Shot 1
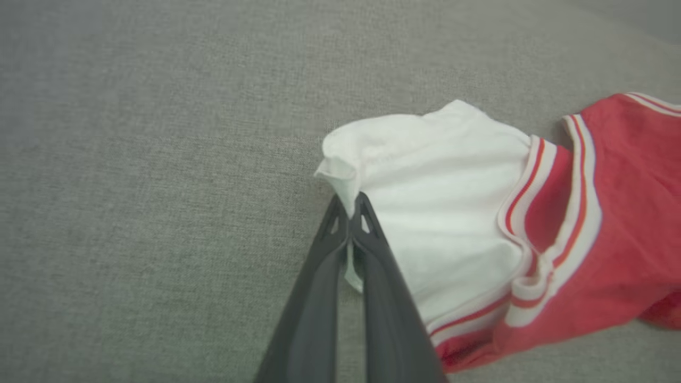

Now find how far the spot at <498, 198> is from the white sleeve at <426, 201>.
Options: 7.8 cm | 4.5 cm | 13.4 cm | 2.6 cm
4.5 cm
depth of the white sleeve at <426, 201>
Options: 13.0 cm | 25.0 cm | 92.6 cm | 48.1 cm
13.0 cm
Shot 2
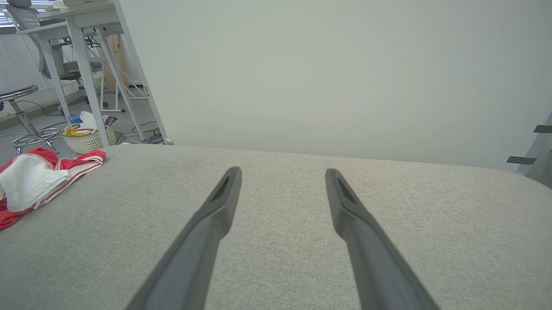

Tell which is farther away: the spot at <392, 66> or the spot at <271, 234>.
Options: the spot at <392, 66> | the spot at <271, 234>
the spot at <392, 66>
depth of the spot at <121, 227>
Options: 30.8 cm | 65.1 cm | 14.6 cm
30.8 cm
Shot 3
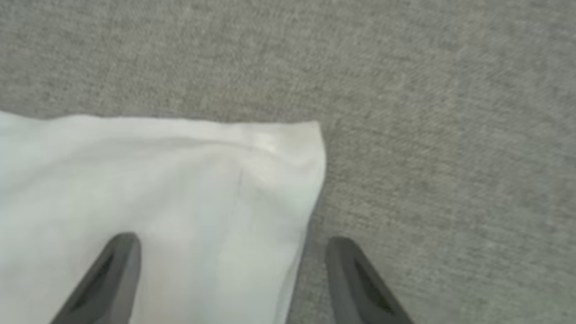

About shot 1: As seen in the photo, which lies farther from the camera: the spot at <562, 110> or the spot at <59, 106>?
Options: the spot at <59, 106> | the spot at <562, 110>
the spot at <562, 110>
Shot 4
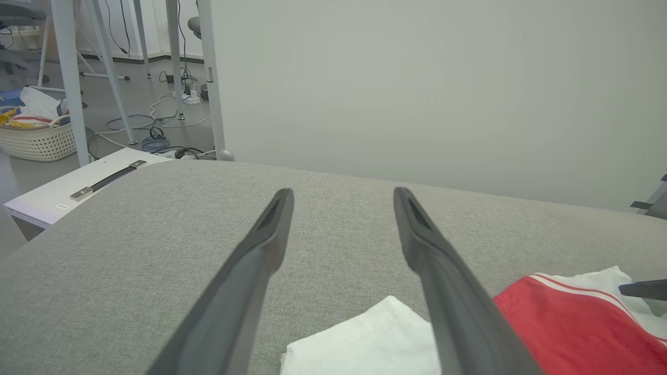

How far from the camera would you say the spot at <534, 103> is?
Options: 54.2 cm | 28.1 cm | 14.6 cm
54.2 cm
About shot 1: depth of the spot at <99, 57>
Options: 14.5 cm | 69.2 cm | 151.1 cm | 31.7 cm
14.5 cm
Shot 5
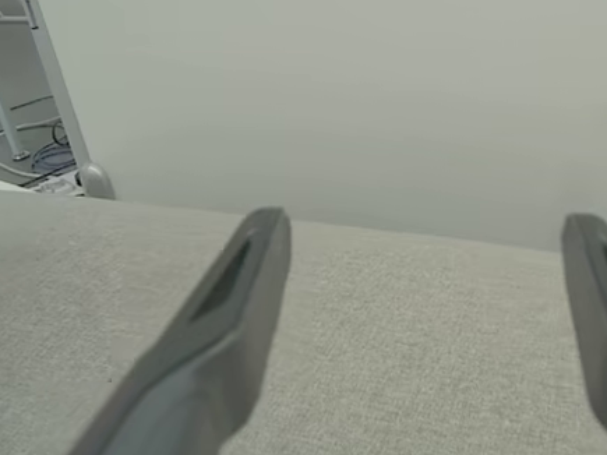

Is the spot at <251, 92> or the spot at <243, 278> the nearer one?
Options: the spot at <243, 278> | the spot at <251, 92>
the spot at <243, 278>
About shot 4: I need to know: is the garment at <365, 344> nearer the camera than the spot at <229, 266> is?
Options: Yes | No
No
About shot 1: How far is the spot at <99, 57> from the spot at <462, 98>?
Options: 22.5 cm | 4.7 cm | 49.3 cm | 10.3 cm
22.5 cm
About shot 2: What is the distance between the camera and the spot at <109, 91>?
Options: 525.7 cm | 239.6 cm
239.6 cm
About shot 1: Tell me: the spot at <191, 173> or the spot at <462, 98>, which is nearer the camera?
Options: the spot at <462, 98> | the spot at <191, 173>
the spot at <191, 173>
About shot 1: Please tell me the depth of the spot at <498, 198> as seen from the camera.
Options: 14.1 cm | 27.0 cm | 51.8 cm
14.1 cm
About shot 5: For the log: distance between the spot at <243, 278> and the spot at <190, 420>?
2.2 cm
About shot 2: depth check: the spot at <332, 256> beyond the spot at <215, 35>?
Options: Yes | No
No
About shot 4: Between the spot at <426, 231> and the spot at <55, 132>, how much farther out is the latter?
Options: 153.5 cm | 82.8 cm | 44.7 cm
82.8 cm
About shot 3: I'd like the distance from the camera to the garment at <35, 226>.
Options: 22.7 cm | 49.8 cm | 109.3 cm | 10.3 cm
10.3 cm
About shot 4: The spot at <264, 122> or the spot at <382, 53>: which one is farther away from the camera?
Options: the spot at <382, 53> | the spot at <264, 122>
the spot at <264, 122>
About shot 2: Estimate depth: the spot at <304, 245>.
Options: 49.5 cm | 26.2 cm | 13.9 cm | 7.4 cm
26.2 cm
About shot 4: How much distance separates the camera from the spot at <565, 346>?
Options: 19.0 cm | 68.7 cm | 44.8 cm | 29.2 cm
19.0 cm
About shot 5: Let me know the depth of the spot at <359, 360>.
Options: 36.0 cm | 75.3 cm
36.0 cm
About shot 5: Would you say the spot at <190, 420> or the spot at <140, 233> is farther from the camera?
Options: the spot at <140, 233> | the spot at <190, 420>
the spot at <140, 233>
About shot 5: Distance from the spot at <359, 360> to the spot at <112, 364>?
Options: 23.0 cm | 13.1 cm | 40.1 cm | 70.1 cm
13.1 cm
